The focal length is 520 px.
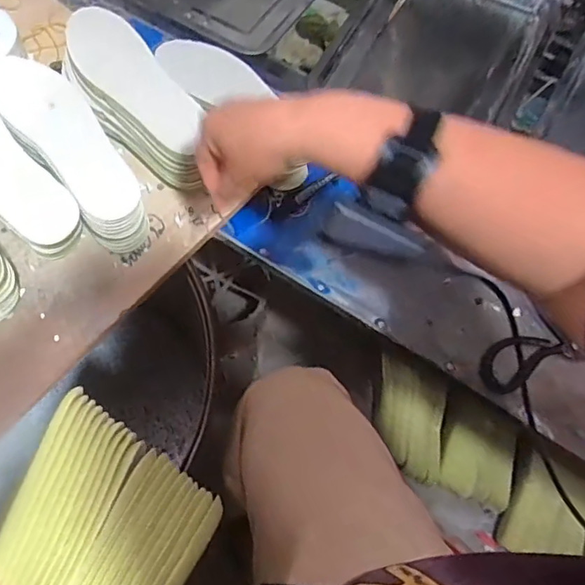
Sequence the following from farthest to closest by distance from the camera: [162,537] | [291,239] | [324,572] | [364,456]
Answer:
[291,239], [364,456], [324,572], [162,537]

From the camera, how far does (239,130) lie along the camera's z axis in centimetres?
39.5

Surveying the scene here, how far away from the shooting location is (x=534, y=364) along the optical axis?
0.684m

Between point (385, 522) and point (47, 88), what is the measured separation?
60.0 cm

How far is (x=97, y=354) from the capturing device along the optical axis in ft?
3.259

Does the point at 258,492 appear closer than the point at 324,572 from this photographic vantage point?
No

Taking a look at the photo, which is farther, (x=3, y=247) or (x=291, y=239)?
(x=291, y=239)

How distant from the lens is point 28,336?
543mm

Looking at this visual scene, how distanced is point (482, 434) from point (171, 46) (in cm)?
96.5

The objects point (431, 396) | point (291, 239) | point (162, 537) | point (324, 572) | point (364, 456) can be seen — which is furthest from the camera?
point (431, 396)

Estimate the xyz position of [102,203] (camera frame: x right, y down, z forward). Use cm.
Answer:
(-20.4, -9.5, 52.7)

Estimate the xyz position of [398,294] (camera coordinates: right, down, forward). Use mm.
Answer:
(122, 2, 679)

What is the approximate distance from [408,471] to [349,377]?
22.8cm

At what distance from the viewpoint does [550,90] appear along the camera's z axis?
3.031ft

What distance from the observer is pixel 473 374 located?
2.219 ft

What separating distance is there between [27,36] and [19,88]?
0.192m

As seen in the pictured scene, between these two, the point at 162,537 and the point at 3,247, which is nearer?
the point at 162,537

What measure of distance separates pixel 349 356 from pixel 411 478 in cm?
28.5

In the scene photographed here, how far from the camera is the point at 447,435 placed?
1208 millimetres

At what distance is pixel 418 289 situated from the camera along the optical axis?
27.21 inches

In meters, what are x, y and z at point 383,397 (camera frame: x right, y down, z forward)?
(0.187, 0.231, 1.216)

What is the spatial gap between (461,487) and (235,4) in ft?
3.938

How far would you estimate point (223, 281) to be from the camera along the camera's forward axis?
1.142 meters
